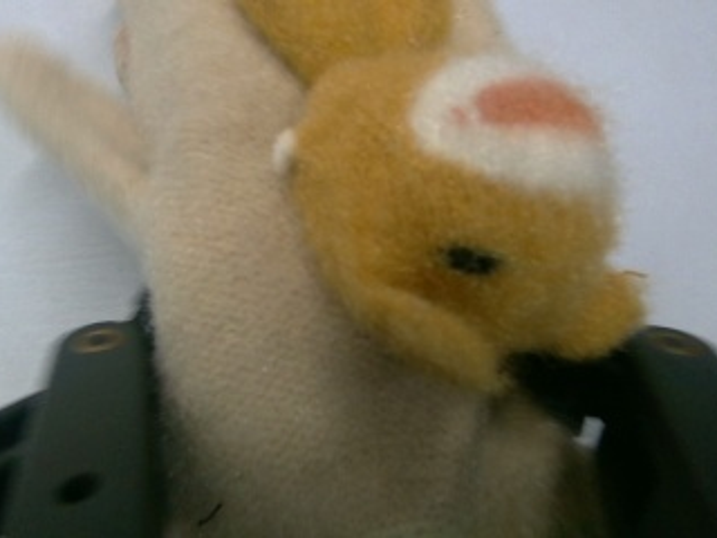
Operator: how far is it the cream fabric @ (x=299, y=393) to the spot at pixel (x=554, y=68)
(a) 95.9 centimeters (b) 11.2 centimeters (c) 46.8 centimeters (d) 22.9 centimeters
Robot: b
Operator: how far is it the spot at pixel (x=243, y=373) to the spot at pixel (x=635, y=202)
(a) 5.2 centimeters (b) 2.6 centimeters (c) 10.5 centimeters (d) 21.2 centimeters
Robot: c
Operator: how far is it the spot at pixel (x=413, y=447) to the spot at pixel (x=269, y=382)
(a) 0.4 centimeters (b) 1.4 centimeters (c) 2.4 centimeters (d) 0.8 centimeters
Robot: c
Operator: how far is it the spot at pixel (x=124, y=305) to the spot at pixel (x=90, y=153)
(a) 1.7 centimeters (b) 0.8 centimeters (c) 3.4 centimeters
Robot: c
Operator: How much distance separates the camera from the cream fabric @ (x=299, y=393)?
(a) 7.3 centimeters (b) 3.4 centimeters
Robot: a
Operator: is the camera less than 30 centimeters away from the spot at pixel (x=554, y=68)
(a) No (b) Yes
Robot: b
Operator: Estimate the distance between the camera and the spot at pixel (x=124, y=305).
(a) 46.0 centimeters (b) 21.9 centimeters (c) 5.0 centimeters (d) 10.4 centimeters
Robot: d
